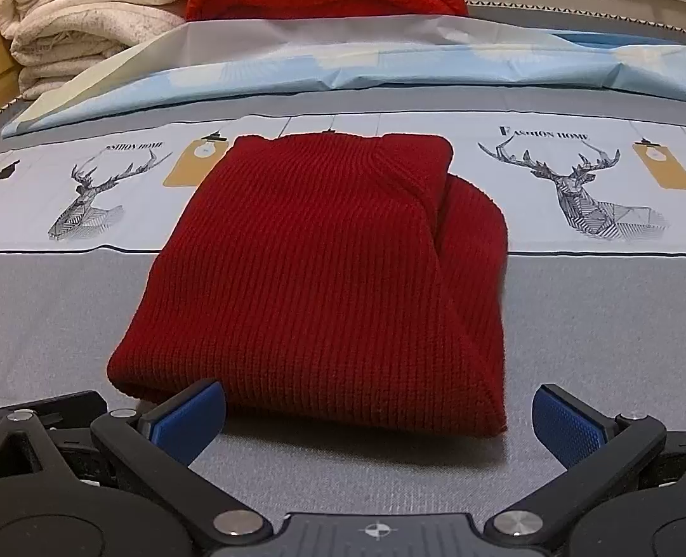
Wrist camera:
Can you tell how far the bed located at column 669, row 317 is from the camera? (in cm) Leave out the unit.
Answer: 33.3
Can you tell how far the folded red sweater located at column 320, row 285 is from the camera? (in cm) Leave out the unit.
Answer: 29.5
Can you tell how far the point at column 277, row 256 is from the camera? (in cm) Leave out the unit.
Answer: 31.5
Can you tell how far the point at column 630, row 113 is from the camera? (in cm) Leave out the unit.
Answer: 62.7
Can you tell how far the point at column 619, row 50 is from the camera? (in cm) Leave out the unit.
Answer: 77.0
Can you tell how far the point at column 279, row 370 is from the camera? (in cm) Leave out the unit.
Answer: 26.8
